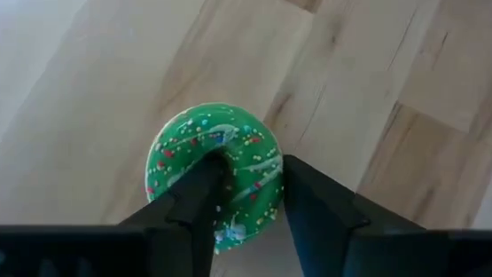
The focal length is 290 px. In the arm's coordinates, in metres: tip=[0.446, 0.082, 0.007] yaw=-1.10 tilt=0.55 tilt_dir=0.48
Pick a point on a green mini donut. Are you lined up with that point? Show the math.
Green mini donut: pixel (247, 154)
Going straight down, the gripper lands at: (256, 170)
Error right in the image ≈ -0.005 m
Error up in the image ≈ 0.004 m
Image right, in the arm's axes = (cos(yaw), sin(yaw)) = (cos(-1.10), sin(-1.10)) = (0.454, -0.891)
Image up, in the arm's axes = (-sin(yaw), cos(yaw)) = (0.891, 0.454)
Move = error right * image right + error up * image up = -0.005 * (0.454, -0.891) + 0.004 * (0.891, 0.454) = (0.001, 0.006) m
Target = tip + move = (0.446, 0.082) + (0.001, 0.006) = (0.447, 0.088) m
Distance to move = sqrt(0.001^2 + 0.006^2) = 0.006 m
Lined up (within 0.02 m)? 0.006 < 0.02, so yes
